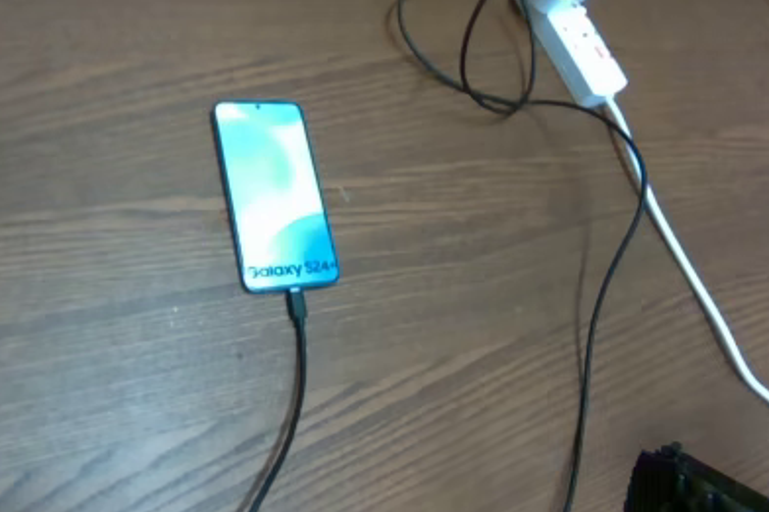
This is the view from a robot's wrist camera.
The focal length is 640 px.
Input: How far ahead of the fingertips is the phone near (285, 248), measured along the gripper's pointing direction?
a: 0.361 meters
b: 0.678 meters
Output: a: 0.361 meters
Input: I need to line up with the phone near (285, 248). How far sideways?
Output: 0.009 meters to the left
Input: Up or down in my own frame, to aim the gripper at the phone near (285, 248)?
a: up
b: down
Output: b: down
